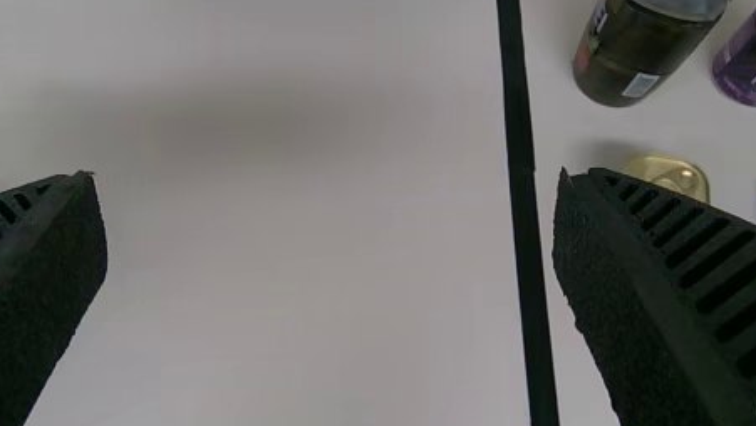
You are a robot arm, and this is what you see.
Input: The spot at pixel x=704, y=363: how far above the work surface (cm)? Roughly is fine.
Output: 36 cm.
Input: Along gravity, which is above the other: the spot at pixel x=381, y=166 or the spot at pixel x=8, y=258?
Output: The spot at pixel x=8, y=258.
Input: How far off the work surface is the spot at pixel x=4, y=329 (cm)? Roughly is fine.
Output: 35 cm.
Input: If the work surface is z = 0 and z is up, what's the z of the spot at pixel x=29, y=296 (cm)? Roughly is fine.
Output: 35 cm.
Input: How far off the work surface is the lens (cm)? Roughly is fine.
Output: 44 cm.
